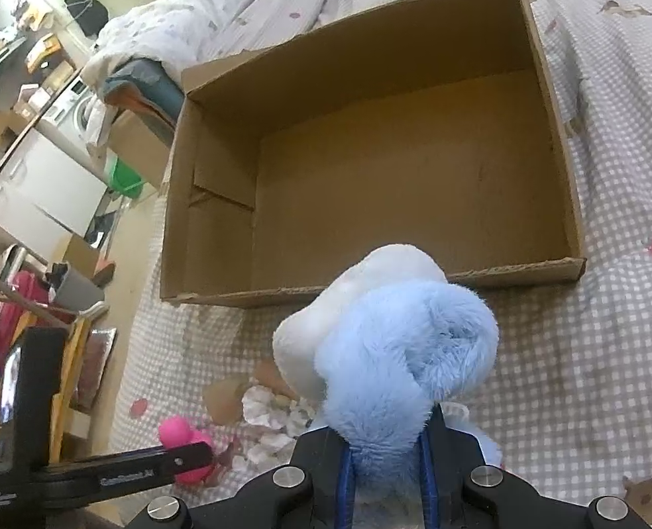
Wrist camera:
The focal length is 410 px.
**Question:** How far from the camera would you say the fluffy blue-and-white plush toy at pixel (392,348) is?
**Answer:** About 0.097 m from the camera.

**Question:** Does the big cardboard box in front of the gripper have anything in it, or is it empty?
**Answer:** The big cardboard box is empty.

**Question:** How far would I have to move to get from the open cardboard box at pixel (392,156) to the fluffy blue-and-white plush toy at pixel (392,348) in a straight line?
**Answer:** 0.252 m

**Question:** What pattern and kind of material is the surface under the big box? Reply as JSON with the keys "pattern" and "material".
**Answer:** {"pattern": "checked", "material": "cloth"}

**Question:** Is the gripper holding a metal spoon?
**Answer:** No, it isn't.

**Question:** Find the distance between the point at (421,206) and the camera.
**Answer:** Its depth is about 0.298 m.

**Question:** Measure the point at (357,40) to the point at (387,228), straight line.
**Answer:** They're about 0.146 m apart.

